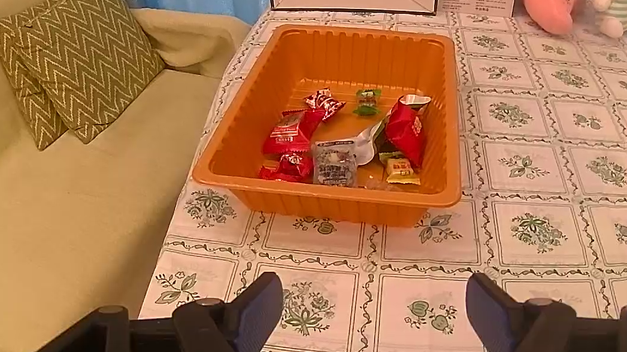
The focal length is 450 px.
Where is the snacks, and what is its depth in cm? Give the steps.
Position in the image: (348, 144)
Edges: (313, 164), (357, 163)
Apparent size = sqrt((357 - 313)^2 + (164 - 163)^2) = 44 px
Physical size: about 4.2 cm
Distance = focal length * physical size / apparent size = 450 * 4.2 / 44 = 43.0 cm
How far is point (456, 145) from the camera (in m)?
0.373
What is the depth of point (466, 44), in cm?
62.6
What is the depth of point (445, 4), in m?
0.703
